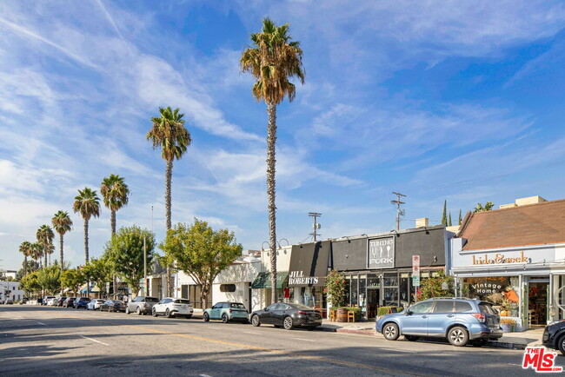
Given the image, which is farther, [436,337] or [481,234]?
[481,234]

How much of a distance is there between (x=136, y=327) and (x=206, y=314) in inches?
336

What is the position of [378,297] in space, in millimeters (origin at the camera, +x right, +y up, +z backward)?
(5630, -6395, -29453)

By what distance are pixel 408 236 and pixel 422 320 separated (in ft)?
35.7

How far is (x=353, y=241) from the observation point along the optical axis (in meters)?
31.6

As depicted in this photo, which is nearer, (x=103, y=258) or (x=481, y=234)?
(x=481, y=234)

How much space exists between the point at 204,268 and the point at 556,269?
2451 cm

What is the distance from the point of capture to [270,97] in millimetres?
31375

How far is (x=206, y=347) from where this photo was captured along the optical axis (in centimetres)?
1501

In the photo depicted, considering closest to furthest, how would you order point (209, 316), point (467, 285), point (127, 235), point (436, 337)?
point (436, 337) → point (467, 285) → point (209, 316) → point (127, 235)

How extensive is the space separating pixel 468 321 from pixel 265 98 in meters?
19.2

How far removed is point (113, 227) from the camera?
5600 centimetres

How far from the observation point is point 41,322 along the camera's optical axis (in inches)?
1107

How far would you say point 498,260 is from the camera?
23.6m

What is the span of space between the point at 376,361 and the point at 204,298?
28.7 meters

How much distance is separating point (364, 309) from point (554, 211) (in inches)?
463

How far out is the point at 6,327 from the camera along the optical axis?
2536 centimetres

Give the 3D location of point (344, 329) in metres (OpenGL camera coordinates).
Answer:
(3.00, -6.82, -24.25)

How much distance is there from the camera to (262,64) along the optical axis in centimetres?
3114

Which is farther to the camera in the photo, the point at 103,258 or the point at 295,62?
the point at 103,258

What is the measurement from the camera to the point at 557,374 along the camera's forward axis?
424 inches

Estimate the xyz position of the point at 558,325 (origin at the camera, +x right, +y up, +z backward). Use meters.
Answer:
(8.19, -4.06, -14.91)

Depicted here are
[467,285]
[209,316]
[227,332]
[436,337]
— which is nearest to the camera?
[436,337]
